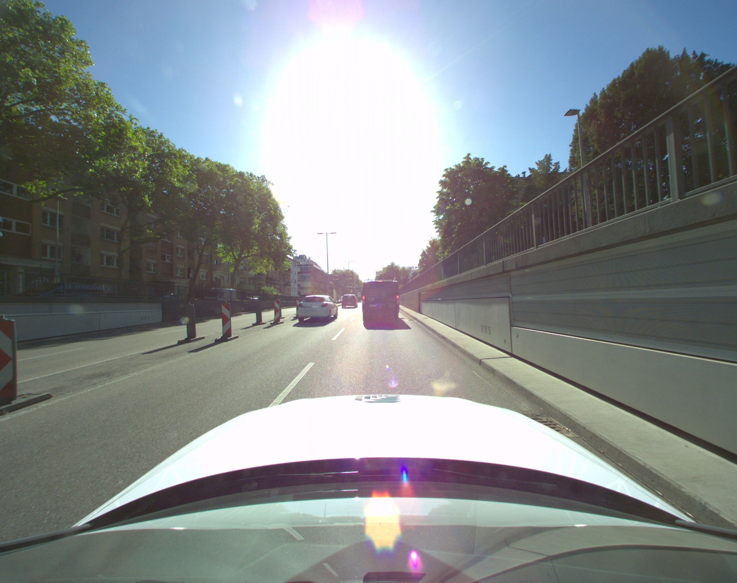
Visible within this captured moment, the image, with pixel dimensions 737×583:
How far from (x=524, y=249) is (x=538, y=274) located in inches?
39.8

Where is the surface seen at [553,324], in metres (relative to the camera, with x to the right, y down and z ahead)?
(2.84, 0.54, 4.35)

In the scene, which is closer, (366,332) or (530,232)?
(530,232)

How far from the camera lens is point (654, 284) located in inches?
108

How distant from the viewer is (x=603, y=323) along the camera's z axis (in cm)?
338

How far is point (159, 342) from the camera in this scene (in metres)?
9.47

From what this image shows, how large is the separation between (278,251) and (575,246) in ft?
143

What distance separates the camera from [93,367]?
5872mm

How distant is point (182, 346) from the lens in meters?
8.17

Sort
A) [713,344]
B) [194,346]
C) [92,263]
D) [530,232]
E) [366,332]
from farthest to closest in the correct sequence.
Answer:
1. [92,263]
2. [366,332]
3. [194,346]
4. [530,232]
5. [713,344]

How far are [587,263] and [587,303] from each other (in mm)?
519

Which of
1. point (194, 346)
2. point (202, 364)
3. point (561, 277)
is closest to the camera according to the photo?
point (561, 277)

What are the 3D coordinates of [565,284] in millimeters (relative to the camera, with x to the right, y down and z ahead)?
(2812, -74, 4039)

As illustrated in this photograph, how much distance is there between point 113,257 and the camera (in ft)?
95.1

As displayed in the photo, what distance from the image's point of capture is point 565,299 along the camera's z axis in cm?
407

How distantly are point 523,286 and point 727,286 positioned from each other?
301 cm

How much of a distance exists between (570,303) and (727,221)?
1.95 meters

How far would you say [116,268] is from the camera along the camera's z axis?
96.0ft

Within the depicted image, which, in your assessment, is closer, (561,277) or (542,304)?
(561,277)

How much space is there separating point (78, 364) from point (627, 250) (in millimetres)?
10451

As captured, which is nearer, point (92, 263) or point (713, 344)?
point (713, 344)

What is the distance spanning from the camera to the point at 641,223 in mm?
2716

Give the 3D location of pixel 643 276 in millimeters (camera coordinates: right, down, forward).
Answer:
(2794, -139, 2854)
